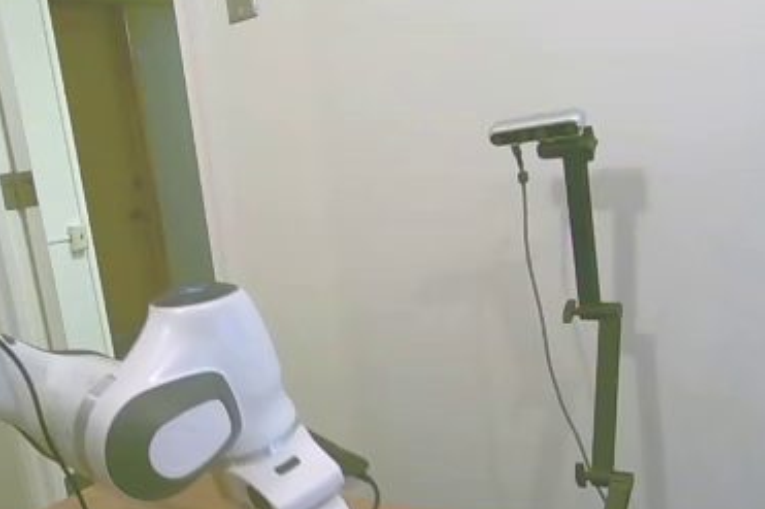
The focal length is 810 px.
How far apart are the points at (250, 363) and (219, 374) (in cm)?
2.9
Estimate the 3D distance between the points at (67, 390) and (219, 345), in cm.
12.4
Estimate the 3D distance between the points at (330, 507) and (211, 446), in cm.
11.1
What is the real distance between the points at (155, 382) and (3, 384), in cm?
12.7
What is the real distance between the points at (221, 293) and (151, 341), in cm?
6.3
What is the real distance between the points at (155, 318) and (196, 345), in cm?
3.9
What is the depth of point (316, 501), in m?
0.620
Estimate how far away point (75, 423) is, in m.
0.591
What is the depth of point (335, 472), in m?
0.627
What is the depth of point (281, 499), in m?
0.612
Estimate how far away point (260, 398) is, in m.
0.629
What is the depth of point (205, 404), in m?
0.579
